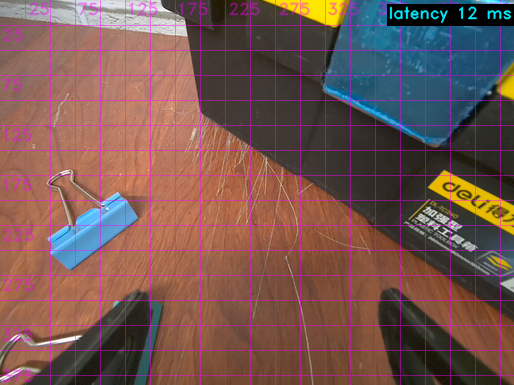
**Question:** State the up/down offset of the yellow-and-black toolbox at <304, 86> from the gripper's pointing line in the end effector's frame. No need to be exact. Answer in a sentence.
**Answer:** The up/down move of the end effector in its own frame that lines it up with the yellow-and-black toolbox at <304, 86> is 6 centimetres up.

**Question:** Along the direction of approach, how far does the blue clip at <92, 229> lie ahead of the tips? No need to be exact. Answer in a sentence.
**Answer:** To be level with the blue clip at <92, 229>, the gripper must still advance 6 centimetres.

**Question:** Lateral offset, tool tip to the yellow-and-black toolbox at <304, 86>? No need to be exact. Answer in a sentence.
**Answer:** Lining my fingers up with the yellow-and-black toolbox at <304, 86> takes a sideways move of 2 centimetres to the right.

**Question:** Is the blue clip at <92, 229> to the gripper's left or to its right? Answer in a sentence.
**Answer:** From the hand's current position, the blue clip at <92, 229> is to the left.

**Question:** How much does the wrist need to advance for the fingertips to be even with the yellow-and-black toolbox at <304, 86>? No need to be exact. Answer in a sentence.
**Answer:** The fingertips would draw even with the yellow-and-black toolbox at <304, 86> after a forward move of 9 centimetres.

